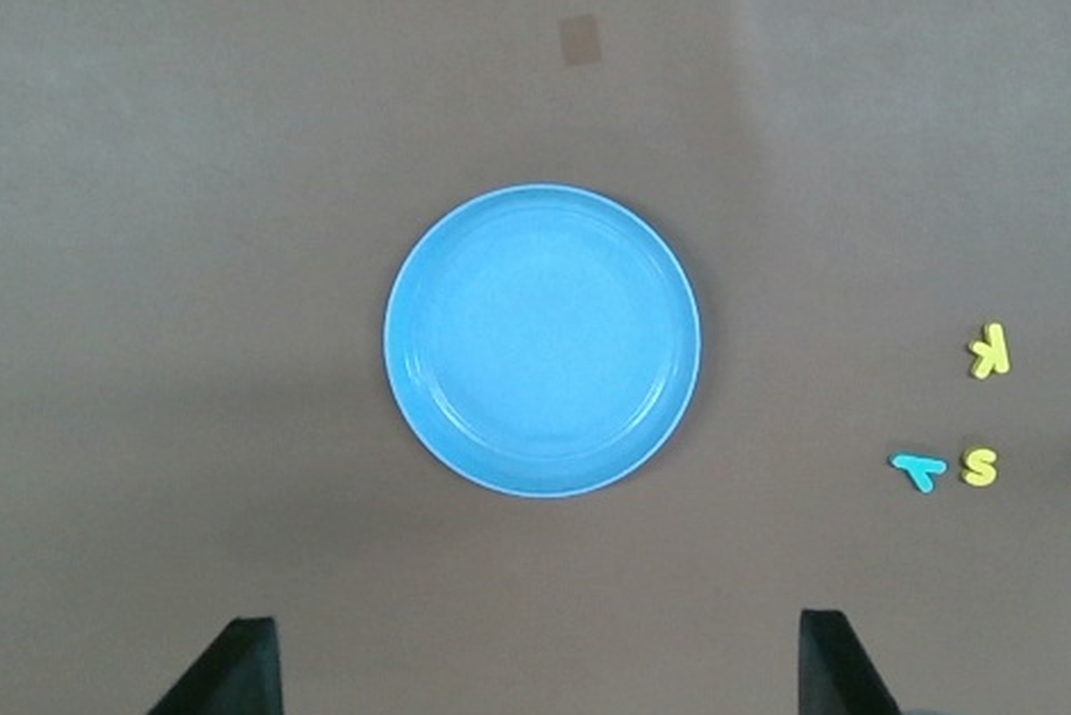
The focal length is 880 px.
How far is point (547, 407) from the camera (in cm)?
57.2
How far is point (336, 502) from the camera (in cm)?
58.9
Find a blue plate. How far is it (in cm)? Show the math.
Location: (545, 343)
Endpoints: (431, 229), (655, 453)
Span in the image = sqrt((655 - 431)**2 + (453 - 229)**2) = 317 px
Actual span ~ 19.9 cm
Depth = focal length * actual span / span in the image = 880 * 19.9 / 317 = 55.2 cm
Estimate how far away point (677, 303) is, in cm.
55.0
